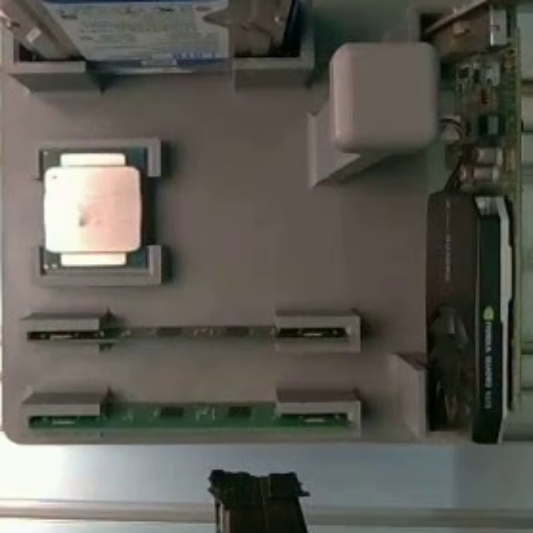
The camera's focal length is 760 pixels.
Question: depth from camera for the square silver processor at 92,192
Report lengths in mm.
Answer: ~330mm

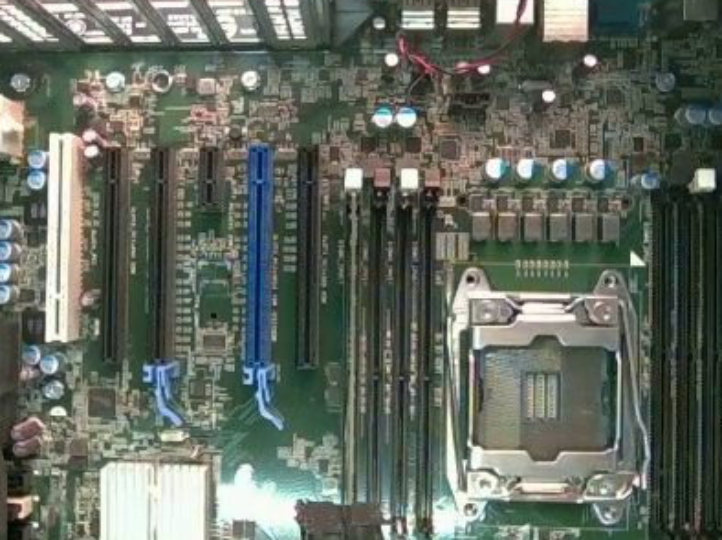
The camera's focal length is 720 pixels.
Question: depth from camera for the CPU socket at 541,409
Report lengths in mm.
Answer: ~295mm

